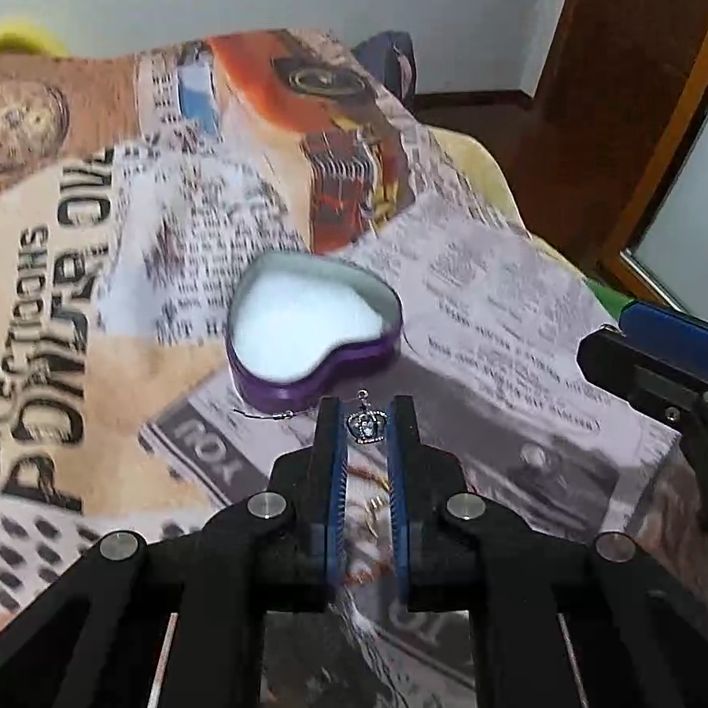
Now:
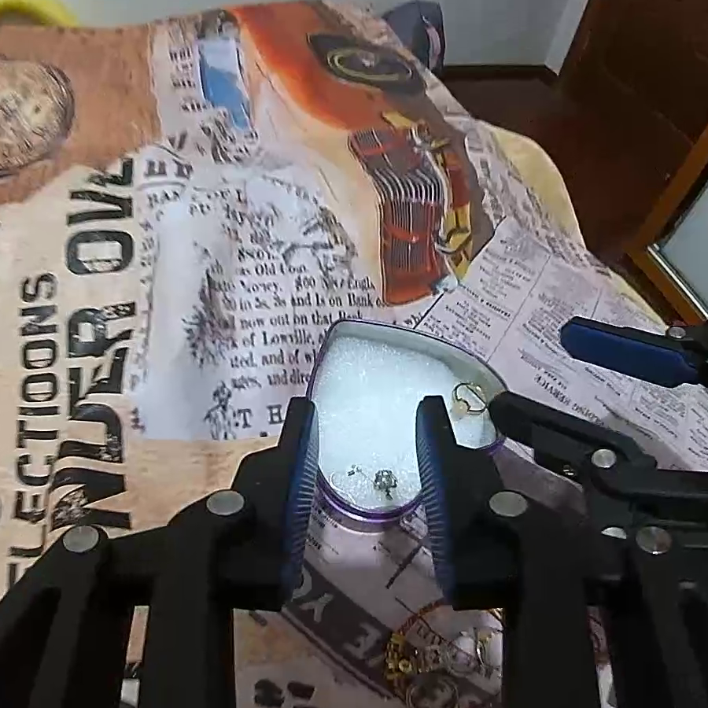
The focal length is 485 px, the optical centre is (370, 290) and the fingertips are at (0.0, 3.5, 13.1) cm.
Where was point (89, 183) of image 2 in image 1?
[78, 164]
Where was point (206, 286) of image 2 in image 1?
[163, 231]
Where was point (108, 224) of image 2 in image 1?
[91, 192]
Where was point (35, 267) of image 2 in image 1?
[32, 222]
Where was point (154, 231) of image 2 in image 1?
[126, 193]
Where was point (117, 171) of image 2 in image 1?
[101, 156]
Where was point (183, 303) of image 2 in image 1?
[144, 240]
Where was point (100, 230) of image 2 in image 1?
[85, 196]
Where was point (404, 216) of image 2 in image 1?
[334, 188]
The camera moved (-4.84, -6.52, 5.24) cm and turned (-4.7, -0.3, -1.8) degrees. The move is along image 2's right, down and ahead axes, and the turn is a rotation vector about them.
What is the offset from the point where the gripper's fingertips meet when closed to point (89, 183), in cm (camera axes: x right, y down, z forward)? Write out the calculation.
Same point in image 1: (78, 164)
Lens distortion: too large to triangulate
Estimated depth ≈ 25.2 cm
Right of the camera ≈ -17.0 cm
Down from the camera ≈ -6.5 cm
From the fingertips = (right, down, depth) - fingertips = (-17.0, -6.5, 25.2) - (0.0, 3.5, 13.1) = (-17.0, -10.0, 12.1) cm
Between the fingers? no
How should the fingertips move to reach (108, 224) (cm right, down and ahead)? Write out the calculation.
Same point in image 1: (91, 192)
Lens distortion: too large to triangulate
Estimated depth ≈ 24.6 cm
Right of the camera ≈ -15.0 cm
Down from the camera ≈ -3.8 cm
From the fingertips = (right, down, depth) - fingertips = (-15.0, -3.8, 24.6) - (0.0, 3.5, 13.1) = (-15.0, -7.3, 11.5) cm
Between the fingers? no
